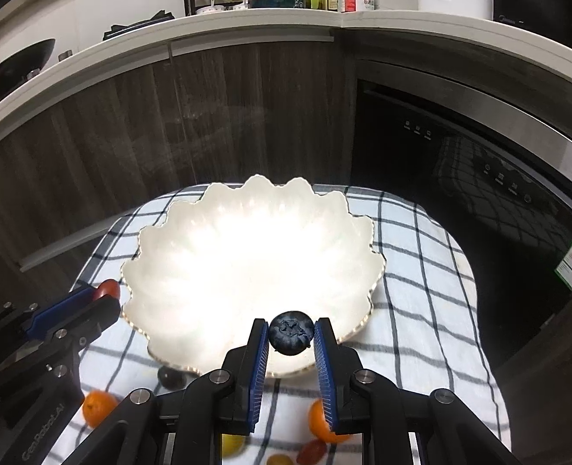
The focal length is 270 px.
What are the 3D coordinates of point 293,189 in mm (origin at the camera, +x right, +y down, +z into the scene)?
(10, -59, 367)

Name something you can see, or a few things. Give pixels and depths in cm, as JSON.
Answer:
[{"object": "small red fruit", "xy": [311, 452], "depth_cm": 16.0}, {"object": "blueberry", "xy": [292, 332], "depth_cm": 11.1}, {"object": "bowl", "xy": [184, 259], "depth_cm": 33.3}]

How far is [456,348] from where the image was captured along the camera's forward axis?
221 millimetres

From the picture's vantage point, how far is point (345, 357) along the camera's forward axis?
88 mm

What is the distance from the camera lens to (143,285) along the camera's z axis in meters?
0.27

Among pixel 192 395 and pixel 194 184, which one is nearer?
pixel 192 395

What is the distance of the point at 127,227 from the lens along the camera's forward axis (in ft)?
1.36

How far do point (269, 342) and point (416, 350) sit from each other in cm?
19.6

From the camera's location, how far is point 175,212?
342 mm

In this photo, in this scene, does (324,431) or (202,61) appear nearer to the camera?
(324,431)

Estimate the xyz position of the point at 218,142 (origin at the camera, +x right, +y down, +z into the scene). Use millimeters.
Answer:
(-149, -200, 554)

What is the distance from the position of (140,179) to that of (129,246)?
0.21m

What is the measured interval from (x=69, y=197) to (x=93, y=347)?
398 millimetres

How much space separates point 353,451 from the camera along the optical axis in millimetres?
165

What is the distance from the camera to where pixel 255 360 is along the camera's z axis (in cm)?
8.7

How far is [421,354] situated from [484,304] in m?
0.28

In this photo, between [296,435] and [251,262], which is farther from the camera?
[251,262]

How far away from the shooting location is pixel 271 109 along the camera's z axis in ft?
1.82
